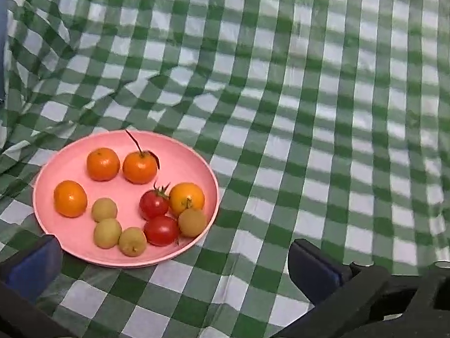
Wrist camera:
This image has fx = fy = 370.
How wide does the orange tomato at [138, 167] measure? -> 0.041 meters
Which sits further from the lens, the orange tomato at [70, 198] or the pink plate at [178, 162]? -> the pink plate
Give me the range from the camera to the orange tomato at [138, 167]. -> 0.408 meters
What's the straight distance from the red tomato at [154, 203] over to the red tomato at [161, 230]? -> 0.032 meters
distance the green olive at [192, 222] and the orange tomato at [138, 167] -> 0.102 meters
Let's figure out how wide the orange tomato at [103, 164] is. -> 0.037 meters
